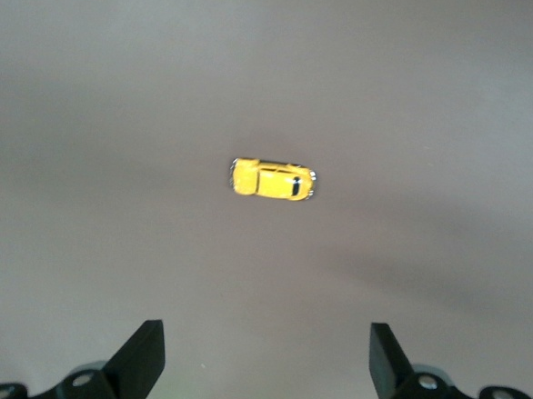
wrist view, fingers at the yellow beetle car at x=277, y=180, up or down?
Options: down | up
Answer: up
